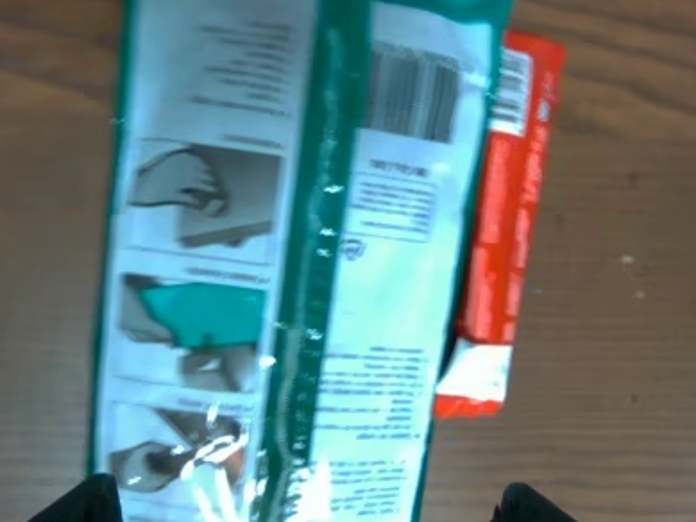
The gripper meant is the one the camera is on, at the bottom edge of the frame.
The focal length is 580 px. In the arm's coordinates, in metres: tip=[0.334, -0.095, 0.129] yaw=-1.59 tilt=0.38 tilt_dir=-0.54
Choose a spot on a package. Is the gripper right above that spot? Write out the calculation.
Package: at (306, 92)
Spot straight below the gripper: (250, 358)
Offset right in the picture ≈ 0.019 m
Offset up in the picture ≈ 0.094 m
Picture right, in the arm's axes = (cos(yaw), sin(yaw)) = (cos(-1.59), sin(-1.59)) = (-0.019, -1.000)
Picture up, in the arm's axes = (-sin(yaw), cos(yaw)) = (1.000, -0.019)
Move = offset right · picture right + offset up · picture up = 0.019 · (-0.019, -1.000) + 0.094 · (1.000, -0.019) = (0.094, -0.021) m
Goal = tip + move = (0.334, -0.095) + (0.094, -0.021) = (0.428, -0.116) m
Distance to move = √(0.094² + (-0.021)²) = 0.096 m
Lined up (within 0.02 m)? 0.096 ≥ 0.02, so no
